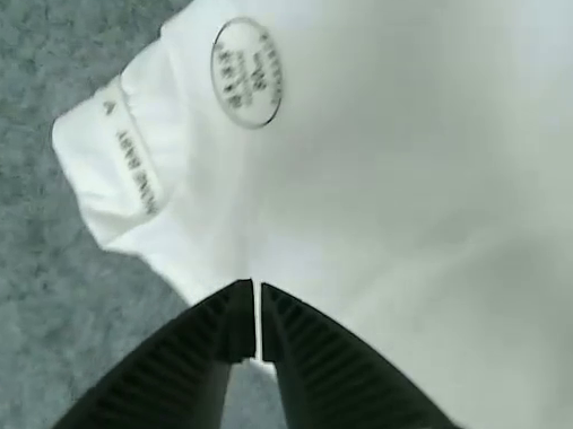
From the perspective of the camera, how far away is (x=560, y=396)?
16.0 cm

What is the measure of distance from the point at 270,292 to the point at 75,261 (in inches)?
3.98

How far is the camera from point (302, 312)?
0.392 ft

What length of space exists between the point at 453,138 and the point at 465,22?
0.037 m

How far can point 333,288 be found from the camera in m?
0.165

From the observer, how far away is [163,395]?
0.092 m

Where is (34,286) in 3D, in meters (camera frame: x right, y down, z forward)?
(-0.098, 0.028, 0.199)

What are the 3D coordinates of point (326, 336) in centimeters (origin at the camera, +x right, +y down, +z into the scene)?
(0.8, 2.6, 10.9)

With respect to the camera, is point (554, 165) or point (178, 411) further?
point (554, 165)

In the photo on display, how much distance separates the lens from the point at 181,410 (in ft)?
0.290

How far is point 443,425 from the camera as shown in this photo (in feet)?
0.270

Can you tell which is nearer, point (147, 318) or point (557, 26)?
point (557, 26)

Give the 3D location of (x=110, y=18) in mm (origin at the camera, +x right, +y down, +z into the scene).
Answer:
(-66, -73, 189)

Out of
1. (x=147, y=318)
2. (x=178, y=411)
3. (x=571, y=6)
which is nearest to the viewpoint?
(x=178, y=411)

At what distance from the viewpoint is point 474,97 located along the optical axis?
0.544 ft

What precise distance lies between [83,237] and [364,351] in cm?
13.2

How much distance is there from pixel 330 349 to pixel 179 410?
3.3 cm

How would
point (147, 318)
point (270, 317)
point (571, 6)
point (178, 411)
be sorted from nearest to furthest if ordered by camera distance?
point (178, 411) → point (270, 317) → point (571, 6) → point (147, 318)

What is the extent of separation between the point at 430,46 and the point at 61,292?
0.161 metres

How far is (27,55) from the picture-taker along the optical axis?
0.642ft

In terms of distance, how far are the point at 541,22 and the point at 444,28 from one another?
0.030 meters

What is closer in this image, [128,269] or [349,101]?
[349,101]

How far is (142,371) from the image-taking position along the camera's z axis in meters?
0.097
